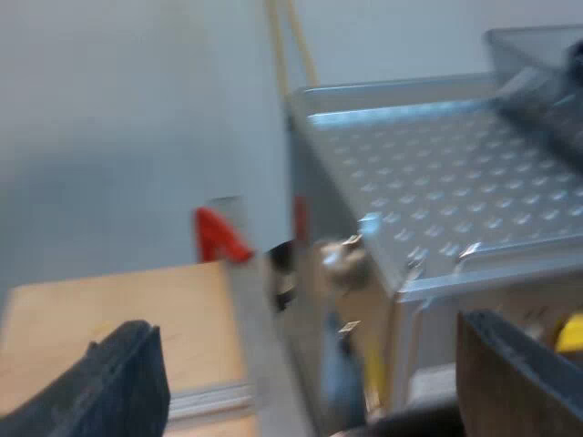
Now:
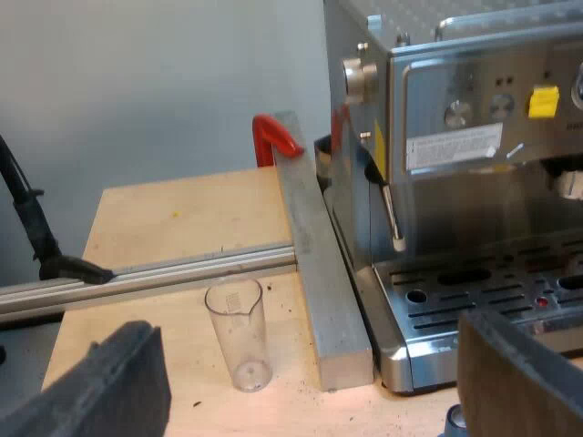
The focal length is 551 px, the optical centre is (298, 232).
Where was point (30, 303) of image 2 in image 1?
out of view
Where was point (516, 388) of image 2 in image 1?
on the gripper
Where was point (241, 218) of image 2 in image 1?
[181, 334]
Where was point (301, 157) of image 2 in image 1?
[250, 262]
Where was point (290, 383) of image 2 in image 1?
out of view
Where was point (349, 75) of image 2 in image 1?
[330, 264]
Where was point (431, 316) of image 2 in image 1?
out of view
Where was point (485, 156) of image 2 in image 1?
hidden
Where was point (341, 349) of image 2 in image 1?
out of view
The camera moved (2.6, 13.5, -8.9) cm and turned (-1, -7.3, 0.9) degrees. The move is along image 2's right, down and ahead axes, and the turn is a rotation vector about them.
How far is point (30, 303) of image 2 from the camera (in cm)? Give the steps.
In image 1: out of view, so can't triangulate
Depth by eye ≈ 64.7 cm
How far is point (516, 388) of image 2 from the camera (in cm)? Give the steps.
In image 1: it moves with the camera, so can't triangulate
Depth by eye ≈ 9.4 cm
